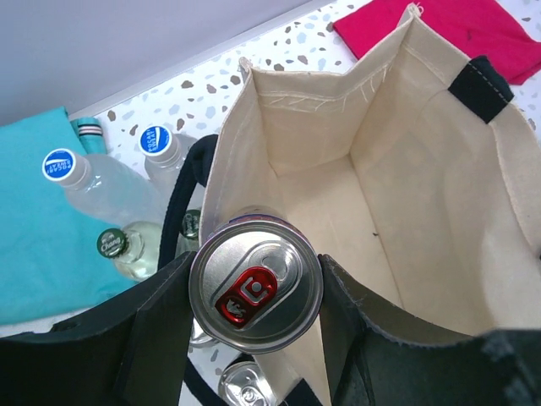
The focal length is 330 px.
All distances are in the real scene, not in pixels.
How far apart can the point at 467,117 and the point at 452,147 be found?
0.029 m

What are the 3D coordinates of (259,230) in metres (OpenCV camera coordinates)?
(-0.006, 0.009, 0.126)

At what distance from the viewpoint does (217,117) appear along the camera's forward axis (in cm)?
50.4

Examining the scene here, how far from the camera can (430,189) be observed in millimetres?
294

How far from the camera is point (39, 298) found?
0.429 metres

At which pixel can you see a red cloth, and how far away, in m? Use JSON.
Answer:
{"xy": [456, 25], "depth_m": 0.499}

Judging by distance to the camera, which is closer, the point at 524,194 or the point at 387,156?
the point at 524,194

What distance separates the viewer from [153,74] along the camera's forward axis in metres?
0.531

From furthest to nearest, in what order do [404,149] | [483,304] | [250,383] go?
[404,149] → [250,383] → [483,304]

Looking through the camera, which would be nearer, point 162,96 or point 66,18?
point 66,18

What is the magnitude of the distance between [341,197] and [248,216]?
344mm

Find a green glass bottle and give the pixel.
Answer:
(127, 254)

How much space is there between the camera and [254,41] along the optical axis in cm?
53.3

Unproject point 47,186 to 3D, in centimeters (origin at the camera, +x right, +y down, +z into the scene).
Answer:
(-32.3, -2.7, 46.2)

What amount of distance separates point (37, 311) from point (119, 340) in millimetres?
470

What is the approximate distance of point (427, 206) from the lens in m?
0.306

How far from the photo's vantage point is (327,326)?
115mm

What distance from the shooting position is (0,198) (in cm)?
46.1

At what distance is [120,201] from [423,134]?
28.9 centimetres
